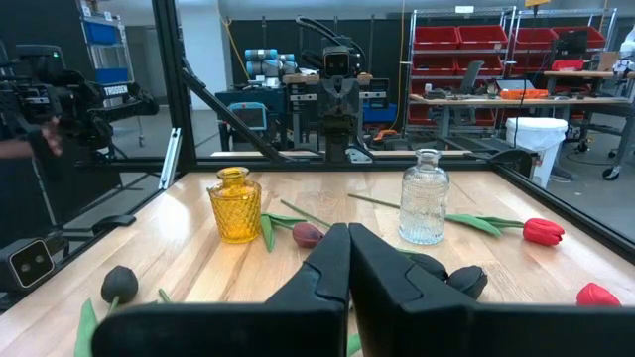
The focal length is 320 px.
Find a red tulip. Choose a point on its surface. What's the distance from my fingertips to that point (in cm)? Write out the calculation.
Where the fingertips would meet: pixel (350, 234), depth ≈ 10.9 cm
Red tulip: pixel (543, 232), depth ≈ 43.2 cm
Forward = object depth − fingertip depth = 43.2 − 10.9 = 32.3 cm
Right of the fingertips ≈ 29.4 cm
Down from the fingertips ≈ 5.3 cm
Distance = √(forward² + right² + down²) = √(32.3² + 29.4² + 5.3²) = 44.0 cm
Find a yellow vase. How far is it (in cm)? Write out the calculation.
Location: (234, 194)
Opposite edges: (234, 167), (234, 242)
Size in the image = 242 − 167 = 75 px
True size ≈ 10.6 cm
Depth = focal length × true size / size in the image = 320 × 10.6 / 75 = 45.2 cm
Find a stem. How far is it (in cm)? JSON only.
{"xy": [308, 214], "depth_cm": 53.3}
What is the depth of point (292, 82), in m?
2.561
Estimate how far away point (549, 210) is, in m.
0.535
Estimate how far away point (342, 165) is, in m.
0.747
